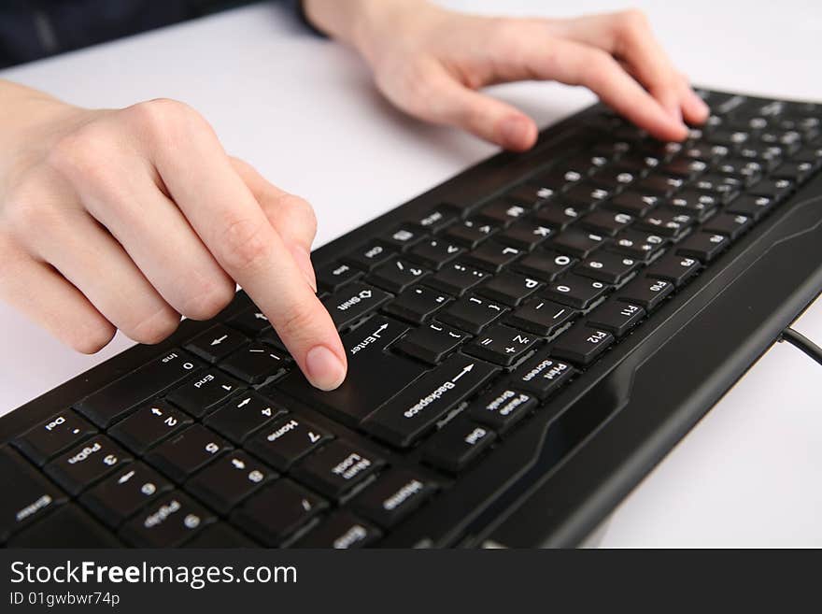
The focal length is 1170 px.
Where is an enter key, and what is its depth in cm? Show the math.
Position in the image: (361, 374)
Edge pixels: (309, 406), (406, 329)
Size in pixels = √((406 - 309)² + (406 - 329)²) = 124 px
Actual size ≈ 3.4 cm
Depth = focal length · actual size / size in pixels = 1170 · 3.4 / 124 = 32.1 cm
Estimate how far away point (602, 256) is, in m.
0.37
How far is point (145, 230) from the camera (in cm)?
33.1
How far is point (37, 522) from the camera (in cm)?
28.2
